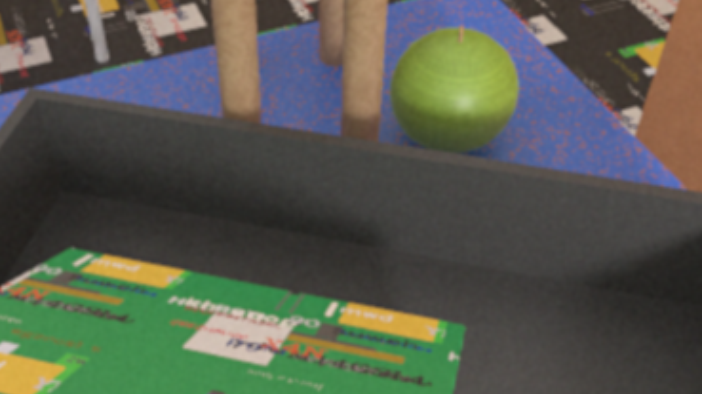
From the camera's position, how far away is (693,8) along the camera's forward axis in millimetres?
868

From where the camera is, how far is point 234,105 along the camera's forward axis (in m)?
0.519

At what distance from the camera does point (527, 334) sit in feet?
1.627

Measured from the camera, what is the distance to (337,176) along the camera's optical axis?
508 millimetres

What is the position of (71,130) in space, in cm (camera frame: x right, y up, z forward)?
(-16.4, 3.9, 53.1)

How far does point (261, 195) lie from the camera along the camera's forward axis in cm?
53.2

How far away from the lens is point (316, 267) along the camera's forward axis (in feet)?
1.727

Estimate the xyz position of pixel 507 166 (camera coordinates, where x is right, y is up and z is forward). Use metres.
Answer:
(0.079, 0.015, 0.484)

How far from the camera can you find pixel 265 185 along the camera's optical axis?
0.526 m

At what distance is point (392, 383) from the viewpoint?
0.356 m

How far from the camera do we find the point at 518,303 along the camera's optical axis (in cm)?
51.1

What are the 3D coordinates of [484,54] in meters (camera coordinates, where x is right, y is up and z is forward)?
(0.078, 0.084, 0.564)
